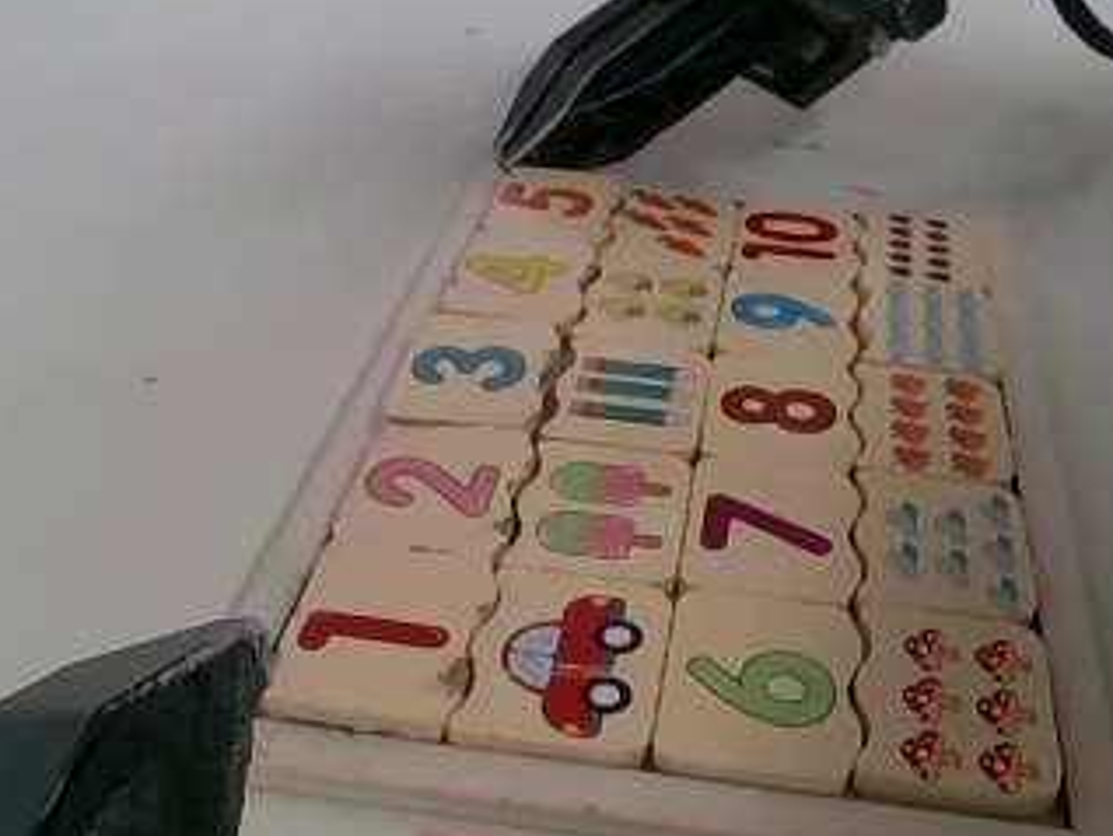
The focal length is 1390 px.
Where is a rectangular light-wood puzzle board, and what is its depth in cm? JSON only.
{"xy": [670, 543], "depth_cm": 22.3}
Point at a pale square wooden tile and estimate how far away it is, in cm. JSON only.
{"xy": [600, 508], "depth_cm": 23.0}
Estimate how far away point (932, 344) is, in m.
0.279
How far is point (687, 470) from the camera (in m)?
0.240
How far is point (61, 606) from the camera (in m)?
0.209
